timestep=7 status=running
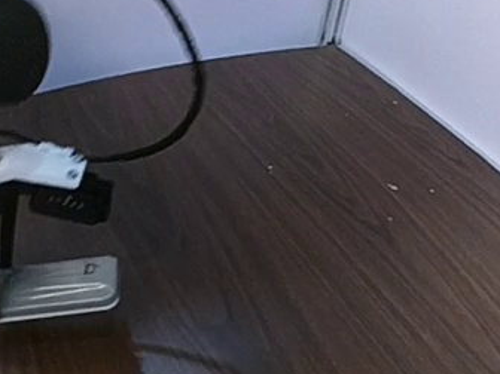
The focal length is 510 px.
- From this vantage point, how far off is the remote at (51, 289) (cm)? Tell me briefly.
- Depth: 34.8 centimetres.
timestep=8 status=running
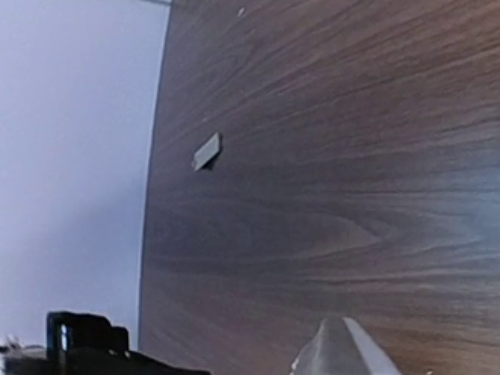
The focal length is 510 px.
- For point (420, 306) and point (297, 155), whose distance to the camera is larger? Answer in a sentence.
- Point (297, 155) is further.
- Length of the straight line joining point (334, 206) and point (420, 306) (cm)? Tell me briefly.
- Roughly 11.0 centimetres in a straight line.
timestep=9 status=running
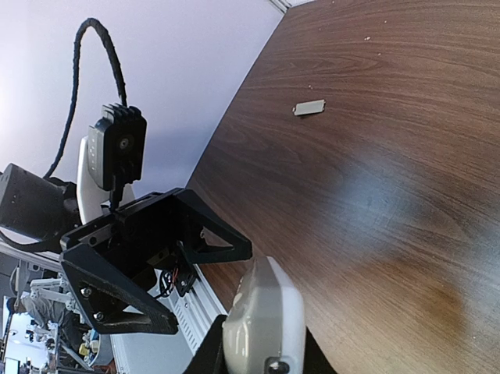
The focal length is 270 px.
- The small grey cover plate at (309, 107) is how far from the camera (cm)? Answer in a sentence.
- That's 43.3 centimetres.
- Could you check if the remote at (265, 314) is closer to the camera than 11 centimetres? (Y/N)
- Y
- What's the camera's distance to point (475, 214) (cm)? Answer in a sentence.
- Point (475, 214) sits about 19.4 centimetres away.
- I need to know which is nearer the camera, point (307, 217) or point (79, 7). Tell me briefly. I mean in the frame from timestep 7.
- Point (307, 217), I think.
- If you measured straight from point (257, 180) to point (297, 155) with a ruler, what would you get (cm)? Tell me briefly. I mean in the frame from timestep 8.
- approx 7.2 centimetres
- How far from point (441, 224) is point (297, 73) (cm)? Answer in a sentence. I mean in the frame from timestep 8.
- That's roughly 21.6 centimetres.
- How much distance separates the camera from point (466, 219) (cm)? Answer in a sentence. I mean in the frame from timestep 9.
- It's about 20.1 centimetres away.
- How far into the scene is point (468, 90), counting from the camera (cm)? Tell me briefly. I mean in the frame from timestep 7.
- About 67.0 centimetres from the camera.
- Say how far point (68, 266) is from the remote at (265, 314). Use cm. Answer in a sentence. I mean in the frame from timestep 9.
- They're about 13.0 centimetres apart.
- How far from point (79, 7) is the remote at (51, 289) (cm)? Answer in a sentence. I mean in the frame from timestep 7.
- It's about 45.8 centimetres.
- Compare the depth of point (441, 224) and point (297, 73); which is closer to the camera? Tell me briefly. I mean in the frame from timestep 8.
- Going with point (441, 224).
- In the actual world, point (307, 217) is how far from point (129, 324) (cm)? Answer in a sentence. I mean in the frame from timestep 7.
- My estimate is 21.0 centimetres.
